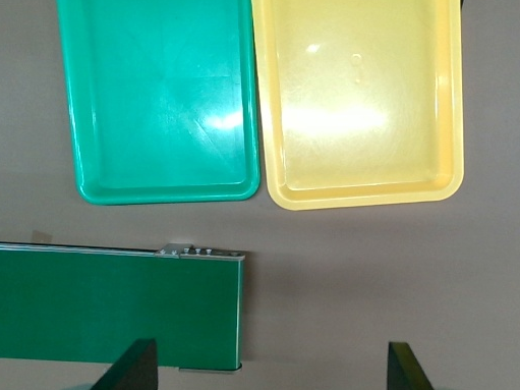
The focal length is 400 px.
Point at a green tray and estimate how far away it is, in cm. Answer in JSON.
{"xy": [158, 44], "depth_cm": 53.7}
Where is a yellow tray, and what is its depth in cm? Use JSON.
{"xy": [358, 54], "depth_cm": 53.5}
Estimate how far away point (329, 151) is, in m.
0.552
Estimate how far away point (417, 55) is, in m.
0.534
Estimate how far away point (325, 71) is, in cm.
53.8
